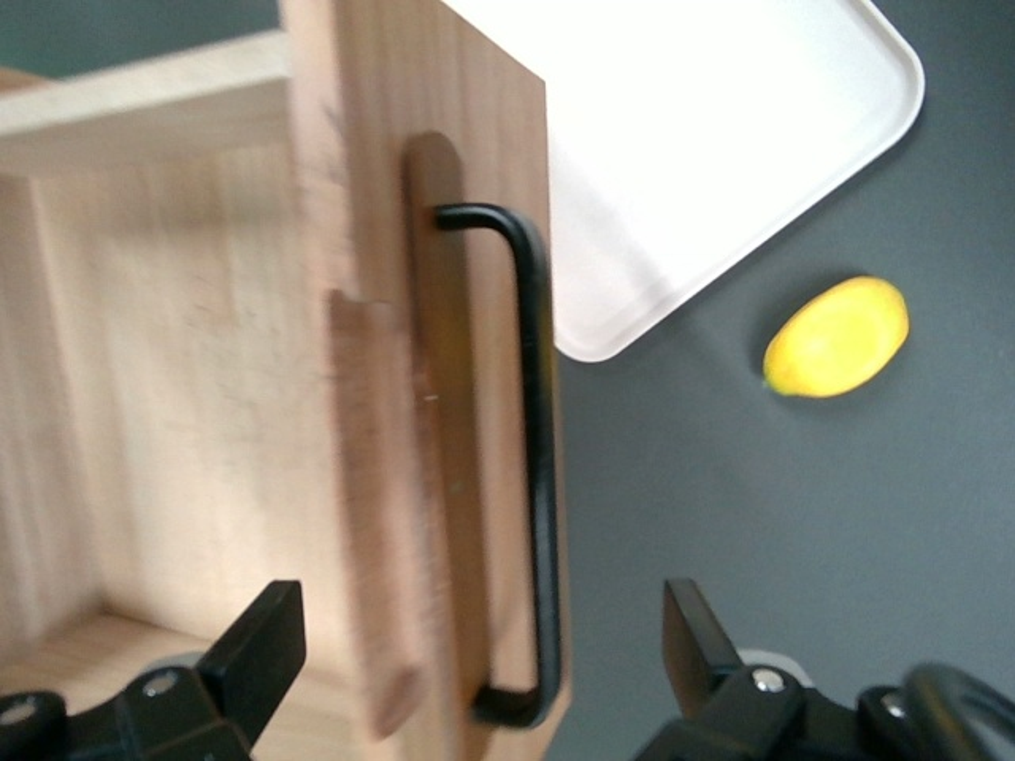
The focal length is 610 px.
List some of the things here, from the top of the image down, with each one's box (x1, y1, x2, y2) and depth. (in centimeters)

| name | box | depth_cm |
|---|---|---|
| wooden cabinet | [0, 0, 569, 759] | 29.8 |
| white tray | [446, 0, 925, 361] | 38.7 |
| yellow lemon | [763, 276, 909, 398] | 33.5 |

